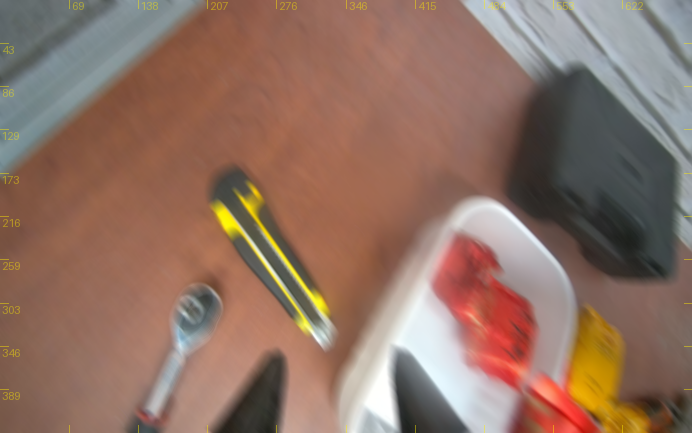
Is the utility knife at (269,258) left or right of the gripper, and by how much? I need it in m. 0.061 left
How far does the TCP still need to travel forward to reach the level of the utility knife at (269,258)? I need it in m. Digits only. 0.108
